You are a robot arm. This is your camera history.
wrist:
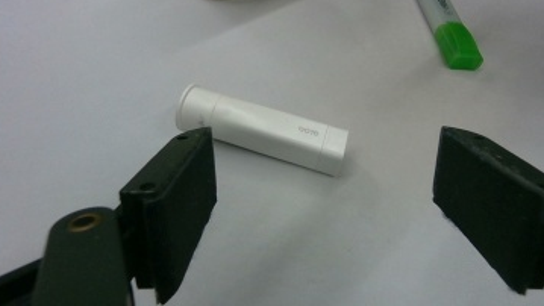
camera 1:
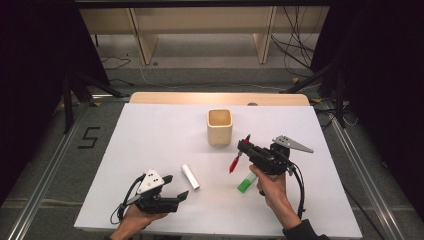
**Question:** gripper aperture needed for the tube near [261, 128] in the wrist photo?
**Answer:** 24 mm.

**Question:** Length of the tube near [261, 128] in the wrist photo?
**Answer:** 88 mm.

